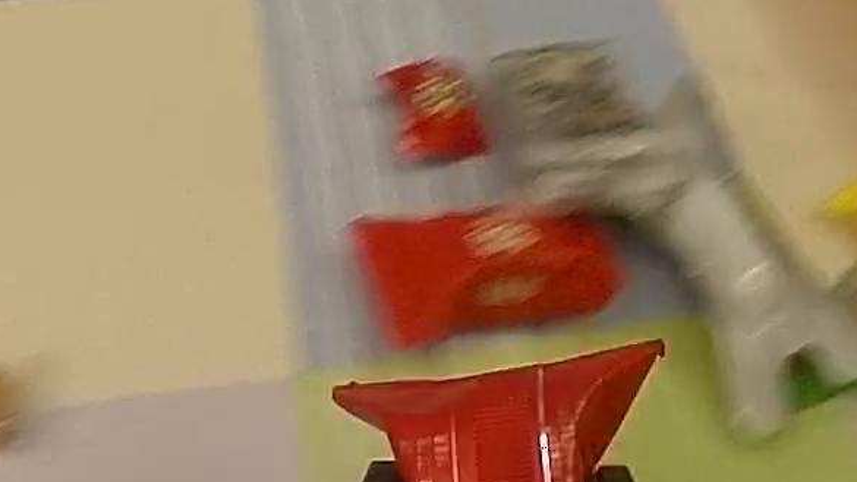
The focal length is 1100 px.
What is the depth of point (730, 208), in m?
0.307
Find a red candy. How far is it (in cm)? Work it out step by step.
Location: (438, 98)
Edge pixels: (422, 60), (446, 161)
Apparent size = √((446 − 422)² + (161 − 60)²) = 104 px
Real size ≈ 3.4 cm
Depth = focal length × real size / apparent size = 1100 × 3.4 / 104 = 36.0 cm
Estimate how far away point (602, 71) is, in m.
0.340
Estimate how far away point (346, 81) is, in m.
0.361
